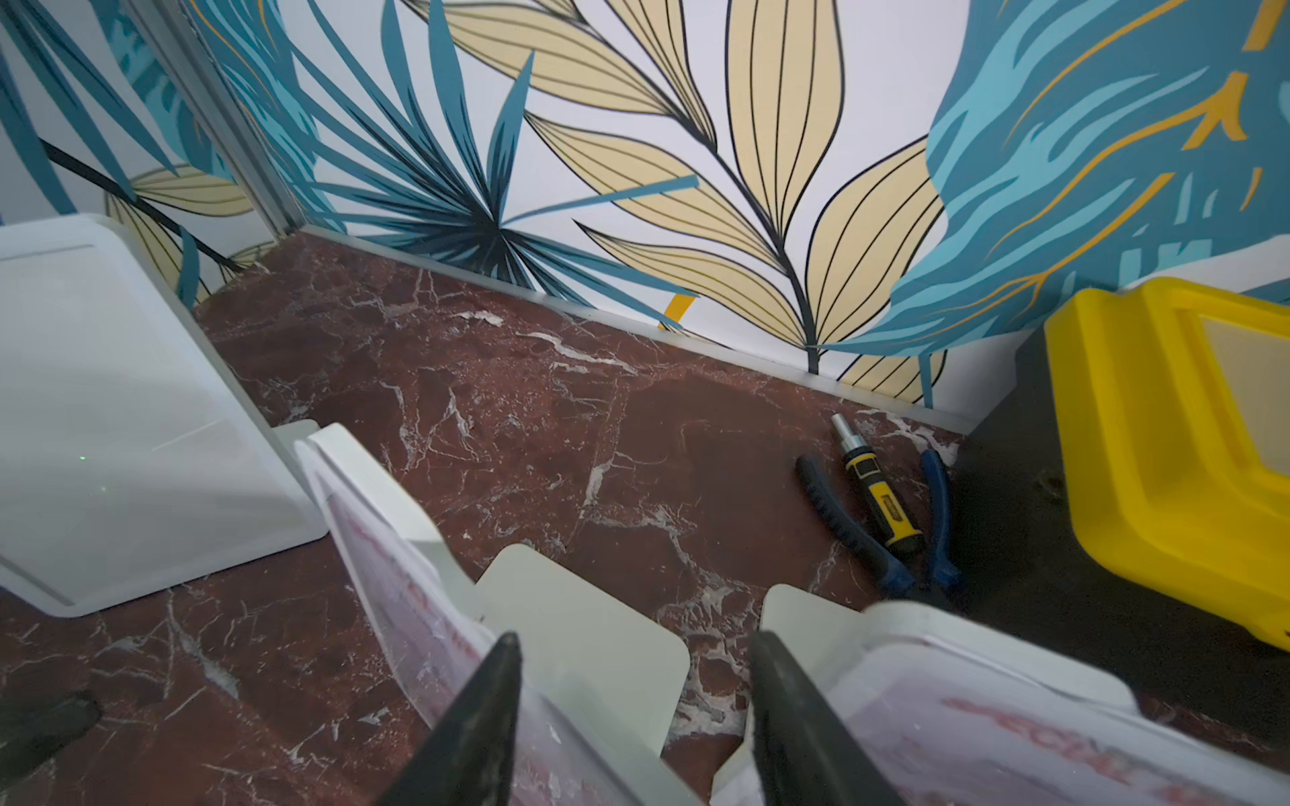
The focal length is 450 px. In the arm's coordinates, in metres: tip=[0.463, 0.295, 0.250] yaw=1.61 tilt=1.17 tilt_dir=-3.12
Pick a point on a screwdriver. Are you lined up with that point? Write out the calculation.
Screwdriver: at (872, 492)
Going straight down, the gripper lands at: (618, 755)
Error right in the picture ≈ 0.190 m
Error up in the picture ≈ 0.152 m
Picture right, in the arm's axes = (cos(yaw), sin(yaw)) = (cos(1.61), sin(1.61)) = (-0.039, 0.999)
Picture up, in the arm's axes = (-sin(yaw), cos(yaw)) = (-0.999, -0.039)
Move = error right × picture right + error up × picture up = 0.190 × (-0.039, 0.999) + 0.152 × (-0.999, -0.039) = (-0.159, 0.184) m
Target = tip + move = (0.463, 0.295) + (-0.159, 0.184) = (0.304, 0.479) m
Length of the move = √((-0.159)² + 0.184²) = 0.243 m
Lined up (within 0.02 m)? 0.243 ≥ 0.02, so no
